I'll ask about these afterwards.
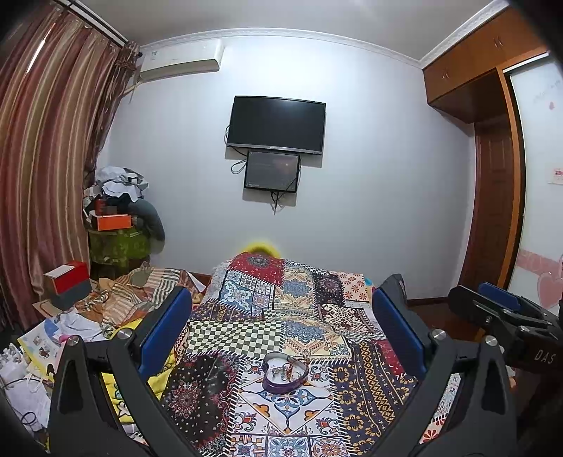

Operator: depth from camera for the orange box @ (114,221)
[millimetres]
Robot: approx. 1208 millimetres
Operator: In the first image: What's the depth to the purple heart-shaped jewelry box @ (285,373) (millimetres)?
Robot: approx. 372 millimetres
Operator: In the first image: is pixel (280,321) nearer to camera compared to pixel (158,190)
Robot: yes
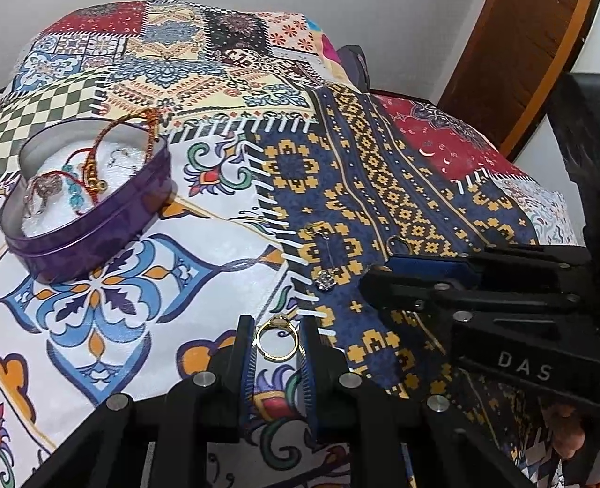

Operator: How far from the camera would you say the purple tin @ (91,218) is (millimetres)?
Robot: approx. 98 millimetres
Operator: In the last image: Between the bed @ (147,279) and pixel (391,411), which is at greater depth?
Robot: the bed @ (147,279)
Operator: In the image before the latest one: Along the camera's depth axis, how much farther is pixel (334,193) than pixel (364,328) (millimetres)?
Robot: approx. 955 millimetres
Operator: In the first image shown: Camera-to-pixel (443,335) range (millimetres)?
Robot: approx. 66 millimetres
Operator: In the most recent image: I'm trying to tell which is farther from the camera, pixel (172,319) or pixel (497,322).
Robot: pixel (172,319)
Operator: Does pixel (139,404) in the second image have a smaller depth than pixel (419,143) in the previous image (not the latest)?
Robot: yes
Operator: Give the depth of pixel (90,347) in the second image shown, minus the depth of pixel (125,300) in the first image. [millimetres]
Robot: -645 millimetres
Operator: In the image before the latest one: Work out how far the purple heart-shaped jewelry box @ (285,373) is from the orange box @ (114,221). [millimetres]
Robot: approx. 1508 millimetres
